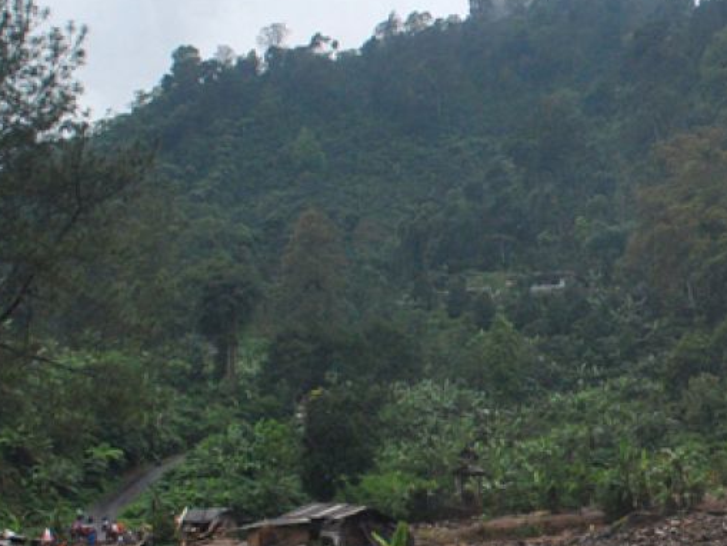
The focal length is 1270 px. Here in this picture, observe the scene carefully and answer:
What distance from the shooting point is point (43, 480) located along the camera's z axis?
5678 centimetres

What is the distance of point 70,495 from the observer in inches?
2265

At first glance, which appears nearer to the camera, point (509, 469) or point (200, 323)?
point (509, 469)

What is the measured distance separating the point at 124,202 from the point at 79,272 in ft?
5.78

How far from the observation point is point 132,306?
1023 inches

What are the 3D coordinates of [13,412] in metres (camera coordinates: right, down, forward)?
(-6.52, 2.65, 24.73)

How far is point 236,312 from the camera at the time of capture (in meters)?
72.7

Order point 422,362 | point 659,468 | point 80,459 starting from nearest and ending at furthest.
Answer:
point 659,468
point 80,459
point 422,362

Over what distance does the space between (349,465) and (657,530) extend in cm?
2055

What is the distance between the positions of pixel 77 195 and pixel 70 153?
83cm

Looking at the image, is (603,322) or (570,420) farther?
(603,322)

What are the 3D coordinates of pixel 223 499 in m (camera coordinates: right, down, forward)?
(-5.73, 9.40, 53.20)

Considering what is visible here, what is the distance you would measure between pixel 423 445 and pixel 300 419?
9.97 metres

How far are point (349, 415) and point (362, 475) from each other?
8.06 feet

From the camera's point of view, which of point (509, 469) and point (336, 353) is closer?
point (509, 469)

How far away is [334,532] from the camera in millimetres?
41655

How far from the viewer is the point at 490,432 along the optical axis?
2337 inches

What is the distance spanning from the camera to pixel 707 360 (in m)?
64.0

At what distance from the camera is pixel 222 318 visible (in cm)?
7282

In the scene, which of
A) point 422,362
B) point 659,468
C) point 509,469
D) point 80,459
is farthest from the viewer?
point 422,362

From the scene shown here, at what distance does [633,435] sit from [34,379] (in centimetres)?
3379

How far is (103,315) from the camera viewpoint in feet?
85.1

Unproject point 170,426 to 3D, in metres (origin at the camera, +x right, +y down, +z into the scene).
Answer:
(-9.66, 7.82, 65.54)
